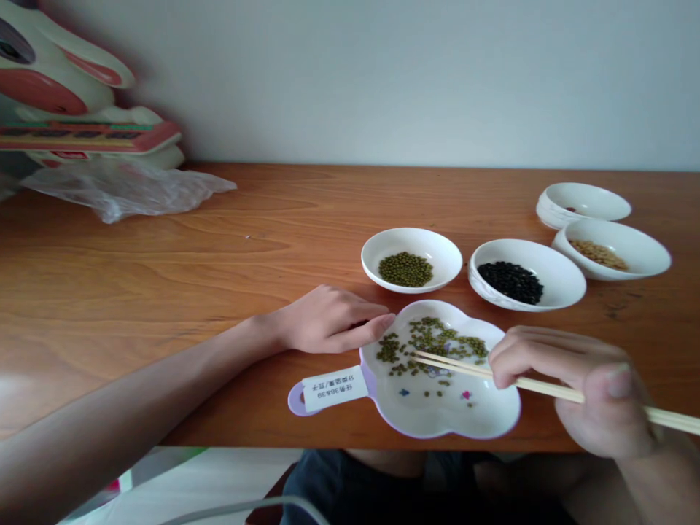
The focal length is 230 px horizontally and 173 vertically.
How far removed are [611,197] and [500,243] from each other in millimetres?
225

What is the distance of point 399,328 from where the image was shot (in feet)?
0.821

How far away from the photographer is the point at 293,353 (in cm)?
24.4

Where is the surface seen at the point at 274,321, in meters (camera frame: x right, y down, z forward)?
(-0.073, 0.077, 0.231)

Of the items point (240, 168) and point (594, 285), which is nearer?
point (594, 285)

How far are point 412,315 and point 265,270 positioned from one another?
0.211 metres

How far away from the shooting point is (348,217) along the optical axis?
1.287 feet

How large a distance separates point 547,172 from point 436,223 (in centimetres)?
34.5

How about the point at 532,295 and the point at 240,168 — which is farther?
the point at 240,168

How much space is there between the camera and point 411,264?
30.2cm

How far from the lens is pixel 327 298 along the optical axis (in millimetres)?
226

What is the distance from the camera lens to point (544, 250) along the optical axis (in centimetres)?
25.4

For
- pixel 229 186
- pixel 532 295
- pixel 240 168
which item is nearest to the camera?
pixel 532 295

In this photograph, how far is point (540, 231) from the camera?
34.7 centimetres

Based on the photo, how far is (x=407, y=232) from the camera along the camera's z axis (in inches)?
11.05

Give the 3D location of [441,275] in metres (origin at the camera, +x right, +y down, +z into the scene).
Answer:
(0.115, 0.021, 0.273)

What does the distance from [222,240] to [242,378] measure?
0.253 m

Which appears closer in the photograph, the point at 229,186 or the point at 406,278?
the point at 406,278

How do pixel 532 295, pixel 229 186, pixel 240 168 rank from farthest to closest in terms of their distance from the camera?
pixel 240 168, pixel 229 186, pixel 532 295

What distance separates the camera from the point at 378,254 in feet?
0.975

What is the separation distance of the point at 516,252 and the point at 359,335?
0.244 m

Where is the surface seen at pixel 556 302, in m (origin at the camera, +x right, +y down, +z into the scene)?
(0.226, 0.058, 0.226)

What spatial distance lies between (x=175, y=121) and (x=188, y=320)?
55.4 centimetres
